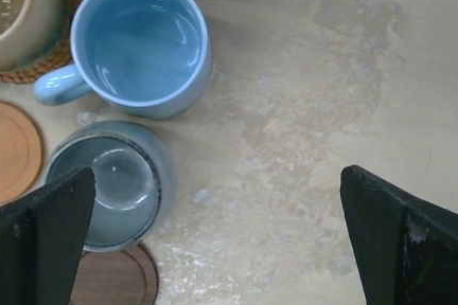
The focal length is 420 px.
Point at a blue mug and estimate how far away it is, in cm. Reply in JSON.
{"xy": [139, 36], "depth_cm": 35.7}
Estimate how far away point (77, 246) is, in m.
0.132
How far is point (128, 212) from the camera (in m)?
0.351
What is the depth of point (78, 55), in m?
0.276
